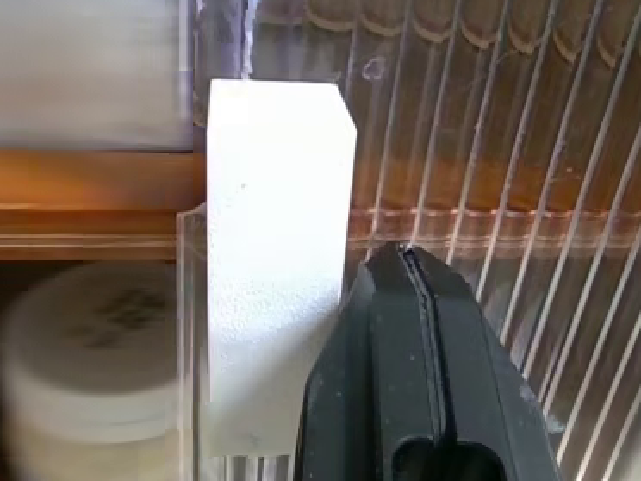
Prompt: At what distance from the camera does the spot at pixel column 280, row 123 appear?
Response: 89 millimeters

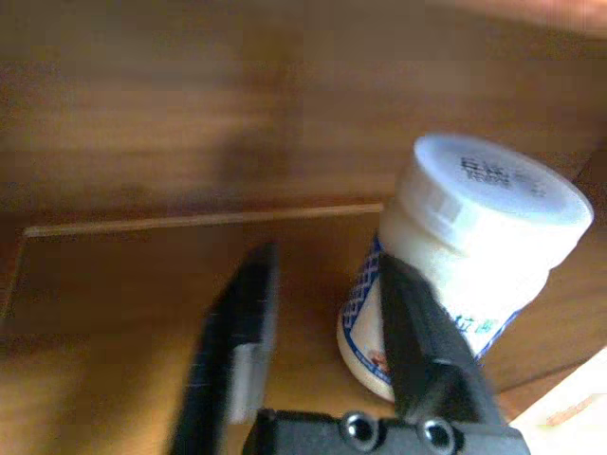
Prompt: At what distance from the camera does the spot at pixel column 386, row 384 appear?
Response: 128 millimeters

